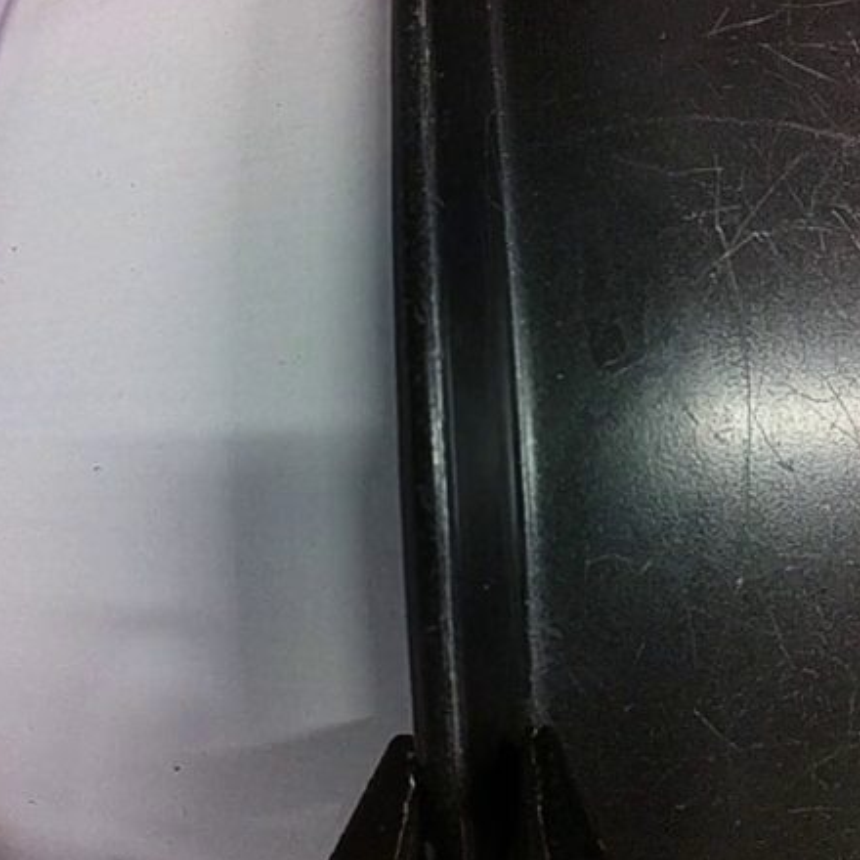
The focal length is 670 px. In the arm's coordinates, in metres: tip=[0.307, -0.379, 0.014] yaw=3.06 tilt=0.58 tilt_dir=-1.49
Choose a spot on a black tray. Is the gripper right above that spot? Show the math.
Black tray: at (757, 233)
Where the gripper would land: (469, 763)
Gap right in the picture ≈ 0.048 m
Gap up in the picture ≈ 0.084 m
Picture right, in the arm's axes = (cos(yaw), sin(yaw)) = (cos(3.06), sin(3.06)) = (-0.997, 0.082)
Picture up, in the arm's axes = (-sin(yaw), cos(yaw)) = (-0.082, -0.997)
Move = gap right × picture right + gap up × picture up = 0.048 × (-0.997, 0.082) + 0.084 × (-0.082, -0.997) = (-0.055, -0.080) m
Target = tip + move = (0.307, -0.379) + (-0.055, -0.080) = (0.252, -0.459) m
Distance to move = √((-0.055)² + (-0.080)²) = 0.097 m
Lined up (within 0.02 m)? 0.097 ≥ 0.02, so no
